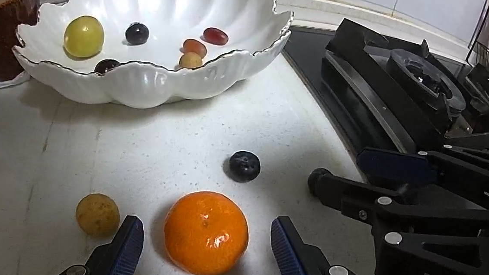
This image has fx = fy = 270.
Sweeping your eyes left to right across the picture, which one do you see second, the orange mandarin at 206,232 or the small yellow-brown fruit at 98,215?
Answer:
The orange mandarin.
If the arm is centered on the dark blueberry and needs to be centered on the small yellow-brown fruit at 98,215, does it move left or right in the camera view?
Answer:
Left.
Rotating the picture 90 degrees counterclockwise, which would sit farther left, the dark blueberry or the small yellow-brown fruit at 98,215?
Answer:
The dark blueberry.
